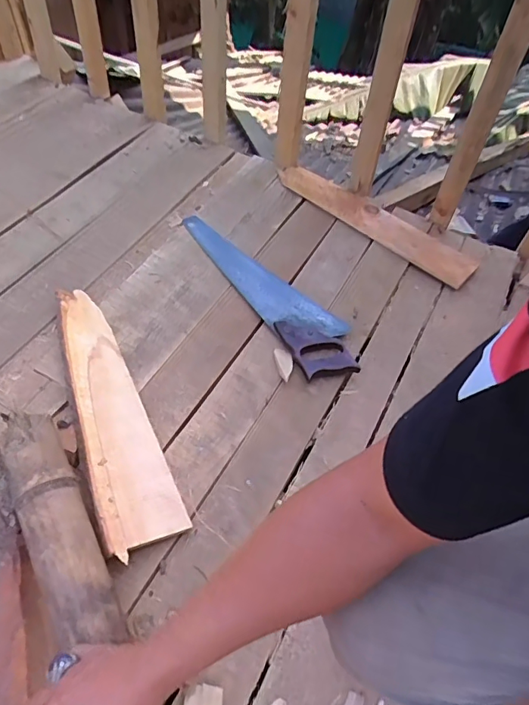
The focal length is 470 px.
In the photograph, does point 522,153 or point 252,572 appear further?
point 522,153

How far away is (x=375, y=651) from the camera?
1.110 ft

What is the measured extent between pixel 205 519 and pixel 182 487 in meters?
0.057

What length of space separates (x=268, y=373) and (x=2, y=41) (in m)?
1.432

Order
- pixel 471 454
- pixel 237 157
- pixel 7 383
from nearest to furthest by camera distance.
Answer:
pixel 471 454
pixel 7 383
pixel 237 157

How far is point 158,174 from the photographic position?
1.134 metres

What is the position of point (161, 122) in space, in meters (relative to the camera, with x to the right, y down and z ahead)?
(-0.276, -0.615, 1.253)

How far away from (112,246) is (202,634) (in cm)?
81.6

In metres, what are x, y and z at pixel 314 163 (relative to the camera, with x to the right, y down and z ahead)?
(0.235, -0.881, 2.185)

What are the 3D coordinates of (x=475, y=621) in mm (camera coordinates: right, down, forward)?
(151, 192, 335)

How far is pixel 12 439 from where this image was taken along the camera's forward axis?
575mm

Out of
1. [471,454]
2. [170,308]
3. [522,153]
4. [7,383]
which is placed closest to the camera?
[471,454]

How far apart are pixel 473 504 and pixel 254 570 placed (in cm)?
16.0

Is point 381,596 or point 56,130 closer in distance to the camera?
point 381,596

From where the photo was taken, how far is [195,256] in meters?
0.958

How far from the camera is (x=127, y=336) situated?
835 mm

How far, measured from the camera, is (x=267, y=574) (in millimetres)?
333

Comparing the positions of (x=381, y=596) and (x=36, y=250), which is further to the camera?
(x=36, y=250)

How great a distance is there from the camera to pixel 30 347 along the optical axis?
81.6cm

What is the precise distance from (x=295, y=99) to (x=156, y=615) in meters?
1.057

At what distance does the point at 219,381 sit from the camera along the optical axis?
794mm

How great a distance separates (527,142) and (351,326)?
6.887 ft

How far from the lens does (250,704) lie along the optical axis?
1.761 ft
